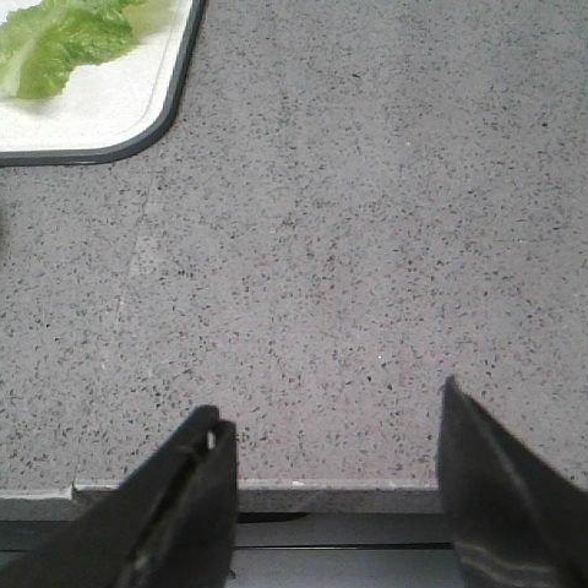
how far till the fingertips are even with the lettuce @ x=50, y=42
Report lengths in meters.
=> 0.346 meters
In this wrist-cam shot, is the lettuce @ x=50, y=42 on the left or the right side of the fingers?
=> left
